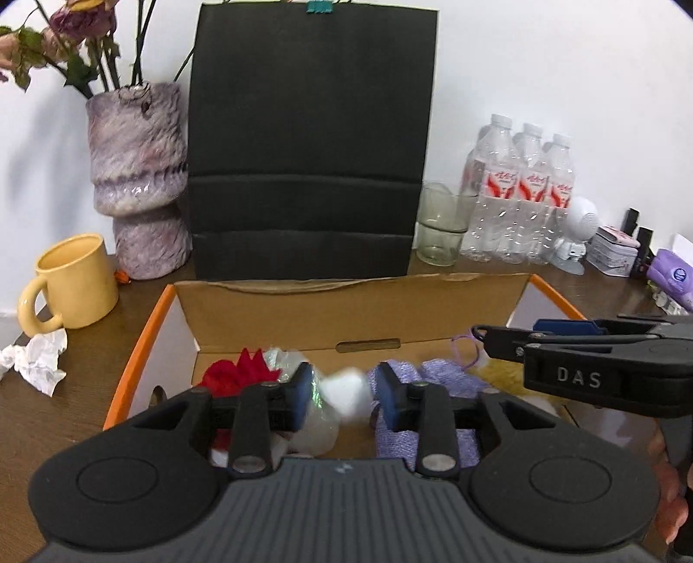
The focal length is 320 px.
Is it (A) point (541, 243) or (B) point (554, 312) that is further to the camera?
(A) point (541, 243)

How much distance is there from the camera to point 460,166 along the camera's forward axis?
1.469ft

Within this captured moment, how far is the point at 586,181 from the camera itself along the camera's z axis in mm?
467

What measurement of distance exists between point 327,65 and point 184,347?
29.4 cm

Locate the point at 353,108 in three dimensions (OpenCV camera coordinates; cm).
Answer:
(0.9, -18.4, 29.2)

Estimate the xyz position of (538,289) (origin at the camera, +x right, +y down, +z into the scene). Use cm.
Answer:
(18.7, 0.0, 27.3)

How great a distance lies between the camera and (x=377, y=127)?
0.302m

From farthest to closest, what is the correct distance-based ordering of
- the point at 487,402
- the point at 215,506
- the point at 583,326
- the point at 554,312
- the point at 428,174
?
the point at 428,174 → the point at 554,312 → the point at 583,326 → the point at 487,402 → the point at 215,506

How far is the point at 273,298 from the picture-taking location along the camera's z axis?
249 millimetres

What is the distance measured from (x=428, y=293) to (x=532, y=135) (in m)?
0.341

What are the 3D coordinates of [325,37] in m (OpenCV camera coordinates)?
(-0.020, -0.255, 0.254)

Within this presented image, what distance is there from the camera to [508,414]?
8.2 cm

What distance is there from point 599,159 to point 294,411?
68.2 centimetres

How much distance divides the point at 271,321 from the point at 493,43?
49.1 centimetres

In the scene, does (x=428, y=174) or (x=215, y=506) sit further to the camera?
(x=428, y=174)

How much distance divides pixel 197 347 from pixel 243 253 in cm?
13.2

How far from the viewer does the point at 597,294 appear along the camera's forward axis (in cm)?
41.7

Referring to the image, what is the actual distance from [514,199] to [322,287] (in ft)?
1.133

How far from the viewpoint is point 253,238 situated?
34.7 centimetres

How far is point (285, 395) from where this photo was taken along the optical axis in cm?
10.2

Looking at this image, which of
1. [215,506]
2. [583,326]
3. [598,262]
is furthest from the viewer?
[598,262]

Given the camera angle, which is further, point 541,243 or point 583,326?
point 541,243

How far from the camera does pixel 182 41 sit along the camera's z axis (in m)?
0.302
